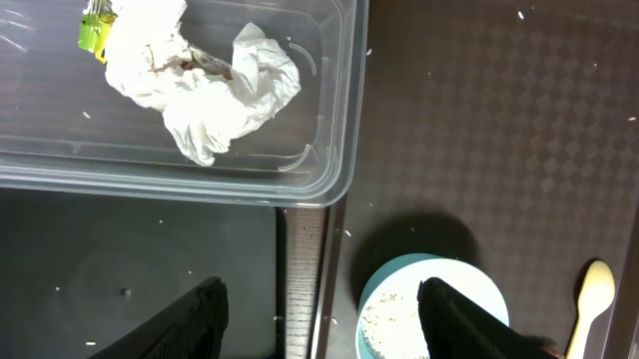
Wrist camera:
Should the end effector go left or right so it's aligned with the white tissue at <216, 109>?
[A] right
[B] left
B
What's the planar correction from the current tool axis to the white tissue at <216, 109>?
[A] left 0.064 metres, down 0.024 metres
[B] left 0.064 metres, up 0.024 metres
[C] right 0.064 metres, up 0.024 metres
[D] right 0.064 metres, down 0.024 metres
B
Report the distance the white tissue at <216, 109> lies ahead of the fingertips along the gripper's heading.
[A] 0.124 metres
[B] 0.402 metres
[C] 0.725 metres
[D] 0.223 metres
A
